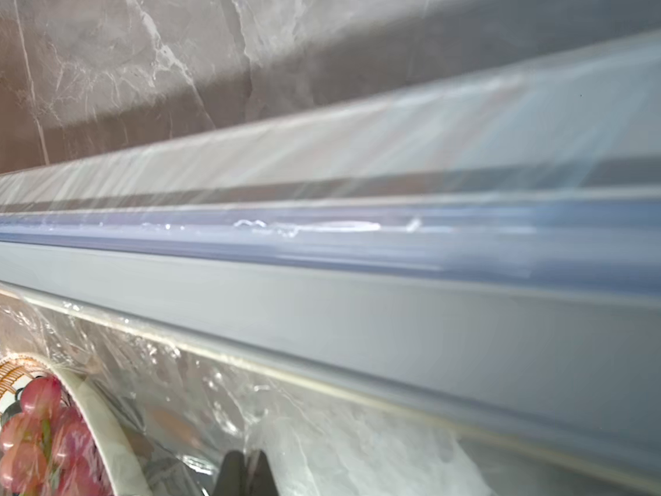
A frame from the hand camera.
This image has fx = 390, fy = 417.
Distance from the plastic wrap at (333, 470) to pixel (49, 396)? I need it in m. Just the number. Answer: 0.140
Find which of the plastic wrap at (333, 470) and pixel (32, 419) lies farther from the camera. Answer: pixel (32, 419)
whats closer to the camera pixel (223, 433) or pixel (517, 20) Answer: pixel (517, 20)
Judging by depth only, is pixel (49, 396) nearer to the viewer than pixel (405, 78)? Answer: No.
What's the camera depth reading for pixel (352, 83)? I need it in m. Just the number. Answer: 0.146
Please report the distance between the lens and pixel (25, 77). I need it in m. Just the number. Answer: 0.286
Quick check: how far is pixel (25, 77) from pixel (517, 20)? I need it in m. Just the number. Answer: 0.357
